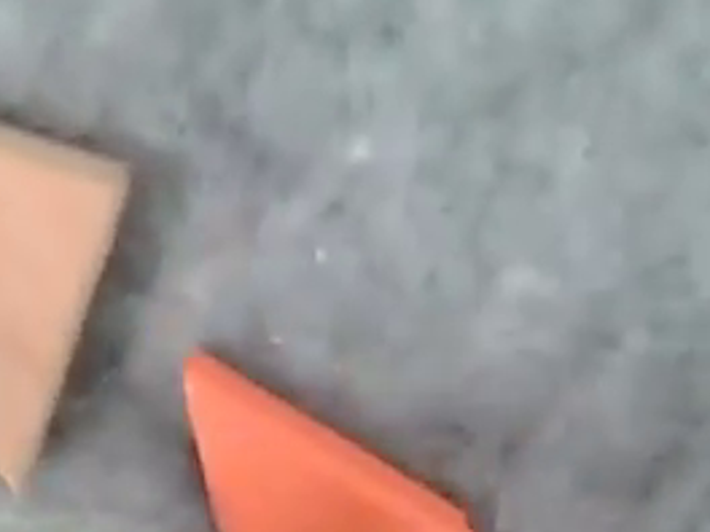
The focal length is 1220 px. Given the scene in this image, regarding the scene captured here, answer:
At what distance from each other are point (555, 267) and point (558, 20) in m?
0.023

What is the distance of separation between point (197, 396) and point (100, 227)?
0.81 inches

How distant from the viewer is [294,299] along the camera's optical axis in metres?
0.119

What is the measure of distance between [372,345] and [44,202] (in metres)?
0.035

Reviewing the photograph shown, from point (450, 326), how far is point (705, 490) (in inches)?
1.25

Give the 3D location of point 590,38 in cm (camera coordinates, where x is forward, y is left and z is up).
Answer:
(11.0, -1.9, 1.9)

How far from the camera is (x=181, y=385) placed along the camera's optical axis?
12.2cm

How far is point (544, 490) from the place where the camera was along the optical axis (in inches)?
5.04

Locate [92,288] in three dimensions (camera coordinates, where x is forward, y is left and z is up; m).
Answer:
(0.109, 0.024, -0.002)

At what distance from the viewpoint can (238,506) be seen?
0.399 feet

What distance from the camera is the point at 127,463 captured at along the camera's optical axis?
0.125m

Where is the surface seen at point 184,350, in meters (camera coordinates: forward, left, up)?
(0.120, 0.017, -0.008)

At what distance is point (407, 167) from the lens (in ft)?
0.374

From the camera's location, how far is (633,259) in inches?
4.66

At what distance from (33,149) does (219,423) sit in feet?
0.105

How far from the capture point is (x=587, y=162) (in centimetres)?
11.5

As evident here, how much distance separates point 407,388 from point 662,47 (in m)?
0.038

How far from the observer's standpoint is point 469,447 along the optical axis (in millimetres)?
126
